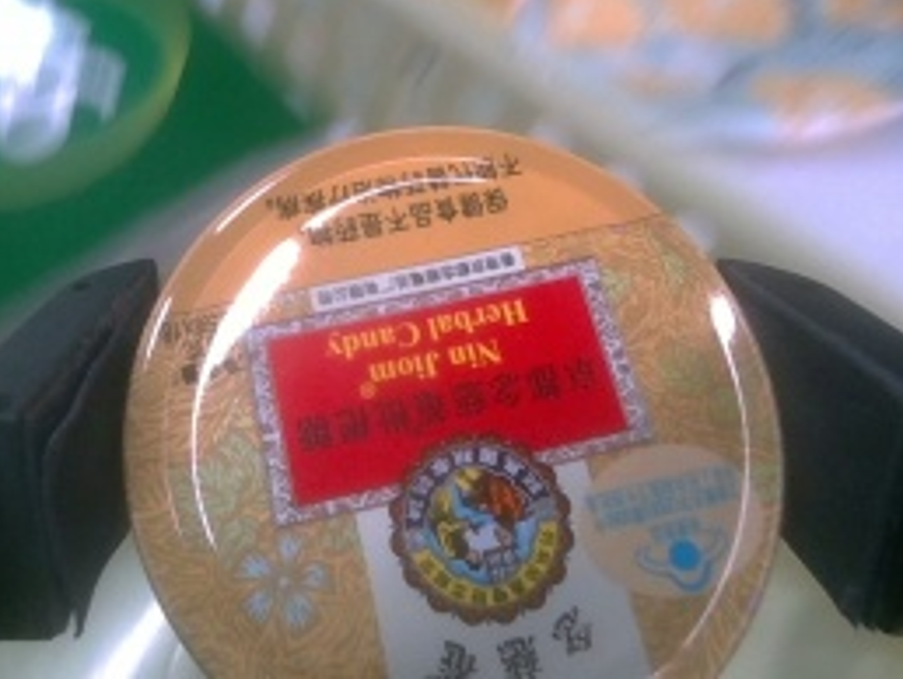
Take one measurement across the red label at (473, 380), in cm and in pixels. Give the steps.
Physical span ≈ 2.9 cm
Endpoints: (280, 423), (601, 352)
Span in the image = sqrt((601 - 280)^2 + (423 - 352)^2) = 329 px
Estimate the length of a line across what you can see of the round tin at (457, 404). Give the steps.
Physical span ≈ 5.7 cm
Endpoints: (131, 404), (771, 404)
Span in the image = 771 - 131 = 640 px
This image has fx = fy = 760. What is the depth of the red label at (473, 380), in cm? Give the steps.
Distance = focal length * physical span / span in the image = 760 * 2.9 / 329 = 6.7 cm
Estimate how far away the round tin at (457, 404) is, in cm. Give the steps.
Distance = focal length * physical span / span in the image = 760 * 5.7 / 640 = 6.8 cm
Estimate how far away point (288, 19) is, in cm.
16.8
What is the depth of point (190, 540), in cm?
6.0
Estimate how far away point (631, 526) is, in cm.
6.2
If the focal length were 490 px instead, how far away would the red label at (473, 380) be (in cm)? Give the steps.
Distance = focal length * physical span / span in the image = 490 * 2.9 / 329 = 4.3 cm
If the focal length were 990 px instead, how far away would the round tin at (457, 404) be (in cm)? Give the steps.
Distance = focal length * physical span / span in the image = 990 * 5.7 / 640 = 8.8 cm
